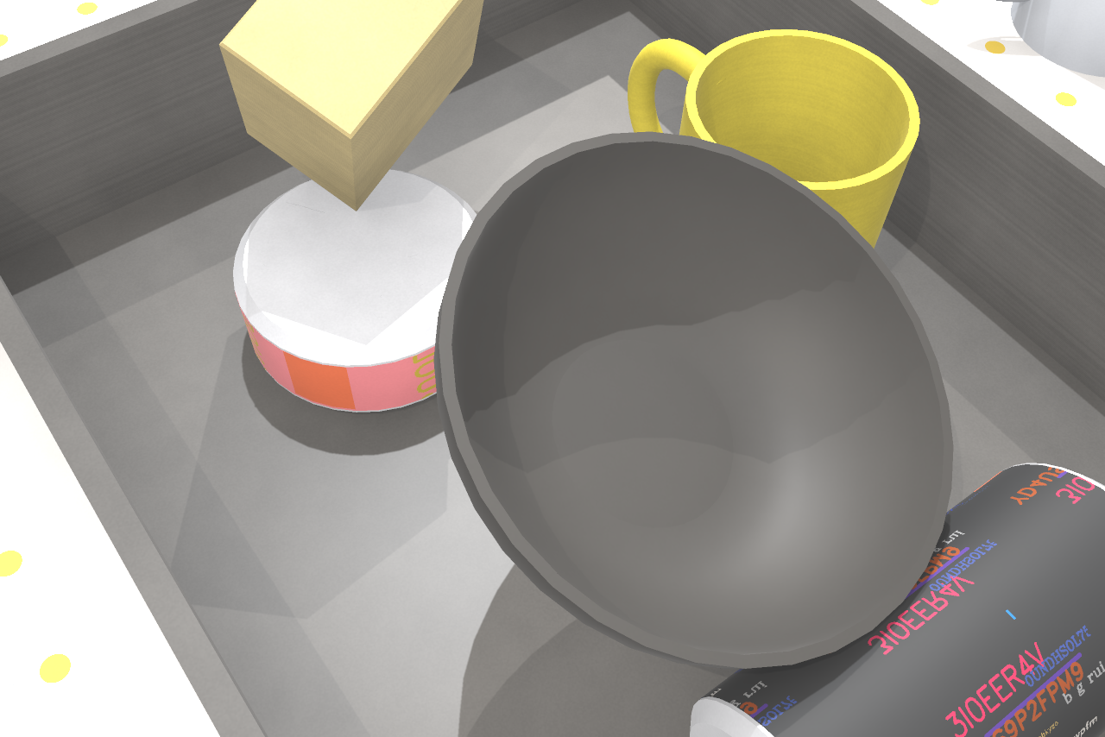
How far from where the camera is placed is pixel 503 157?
445mm

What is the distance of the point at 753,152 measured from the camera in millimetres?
402

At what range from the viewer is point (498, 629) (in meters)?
0.333

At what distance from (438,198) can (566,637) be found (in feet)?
0.503

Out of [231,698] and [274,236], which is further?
[274,236]

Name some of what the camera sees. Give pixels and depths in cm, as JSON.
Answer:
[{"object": "bowl", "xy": [692, 402], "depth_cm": 32.0}]

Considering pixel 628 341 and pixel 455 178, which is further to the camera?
pixel 455 178

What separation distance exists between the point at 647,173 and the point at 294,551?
157mm

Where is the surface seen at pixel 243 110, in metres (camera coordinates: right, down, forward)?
(-0.098, -0.082, 0.357)

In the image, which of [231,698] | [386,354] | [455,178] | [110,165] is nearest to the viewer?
[231,698]

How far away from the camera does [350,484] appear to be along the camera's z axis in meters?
0.360

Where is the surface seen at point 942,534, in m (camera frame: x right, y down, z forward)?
(0.102, 0.044, 0.295)

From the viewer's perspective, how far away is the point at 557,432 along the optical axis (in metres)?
0.301

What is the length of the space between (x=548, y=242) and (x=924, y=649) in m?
0.140

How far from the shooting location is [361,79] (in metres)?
0.317

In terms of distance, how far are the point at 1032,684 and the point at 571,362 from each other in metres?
0.139

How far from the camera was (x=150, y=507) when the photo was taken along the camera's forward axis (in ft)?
1.161

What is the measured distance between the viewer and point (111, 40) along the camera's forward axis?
0.375m
